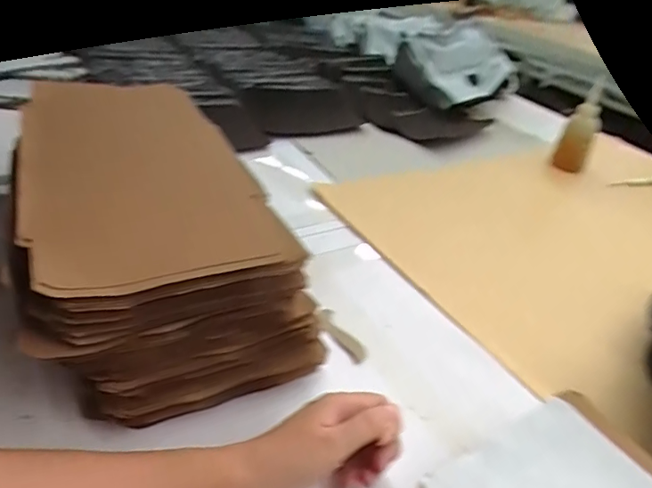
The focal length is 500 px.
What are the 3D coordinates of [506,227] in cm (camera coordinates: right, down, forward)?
(35.7, -3.3, 99.8)

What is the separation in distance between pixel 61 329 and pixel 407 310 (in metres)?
0.368

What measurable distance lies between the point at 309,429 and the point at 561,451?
18.1 cm

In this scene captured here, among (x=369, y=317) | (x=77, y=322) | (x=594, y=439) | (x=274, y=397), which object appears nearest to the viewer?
(x=77, y=322)

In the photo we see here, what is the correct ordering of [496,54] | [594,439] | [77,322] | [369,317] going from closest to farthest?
1. [77,322]
2. [594,439]
3. [369,317]
4. [496,54]

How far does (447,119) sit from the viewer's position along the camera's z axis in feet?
3.590

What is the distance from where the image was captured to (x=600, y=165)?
96.8 cm

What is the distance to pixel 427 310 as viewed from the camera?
59.3cm

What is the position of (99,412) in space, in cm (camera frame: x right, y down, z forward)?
(-16.7, 12.4, 37.1)

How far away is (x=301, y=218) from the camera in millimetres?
688

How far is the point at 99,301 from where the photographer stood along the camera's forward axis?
0.324 meters

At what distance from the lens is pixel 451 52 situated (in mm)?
1182

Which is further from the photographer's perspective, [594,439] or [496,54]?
[496,54]

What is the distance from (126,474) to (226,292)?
13.1cm

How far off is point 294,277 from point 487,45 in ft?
3.392

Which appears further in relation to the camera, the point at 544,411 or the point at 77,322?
the point at 544,411

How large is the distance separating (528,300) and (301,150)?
22.22 inches

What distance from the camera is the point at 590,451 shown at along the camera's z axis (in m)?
0.362

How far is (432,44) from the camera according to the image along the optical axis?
1.175m

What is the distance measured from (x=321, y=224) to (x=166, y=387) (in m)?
0.359

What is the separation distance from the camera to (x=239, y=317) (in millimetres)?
387

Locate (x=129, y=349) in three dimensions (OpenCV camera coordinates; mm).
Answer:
(-136, 73, 350)

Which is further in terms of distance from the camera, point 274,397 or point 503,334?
point 503,334
